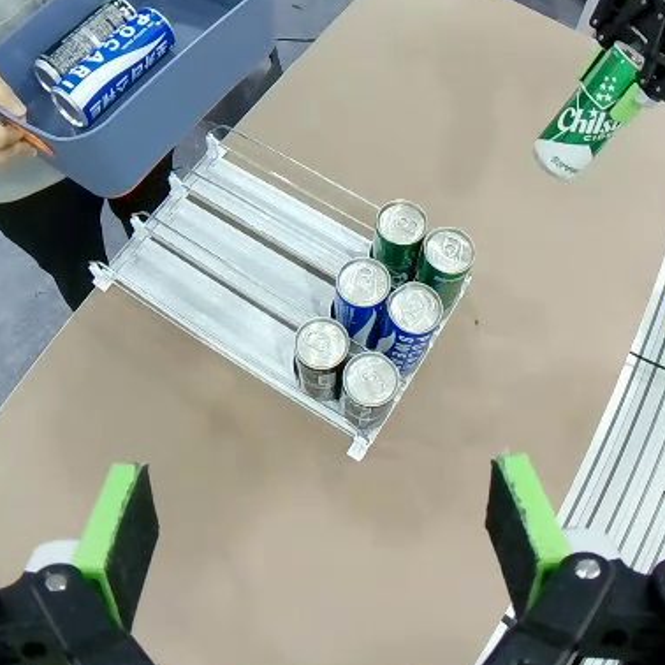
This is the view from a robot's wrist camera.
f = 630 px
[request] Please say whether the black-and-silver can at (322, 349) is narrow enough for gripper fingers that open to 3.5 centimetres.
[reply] no
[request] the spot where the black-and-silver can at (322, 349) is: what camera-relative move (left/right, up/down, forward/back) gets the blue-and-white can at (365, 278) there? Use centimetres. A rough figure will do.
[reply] 4 centimetres to the left / 6 centimetres down / 1 centimetre back
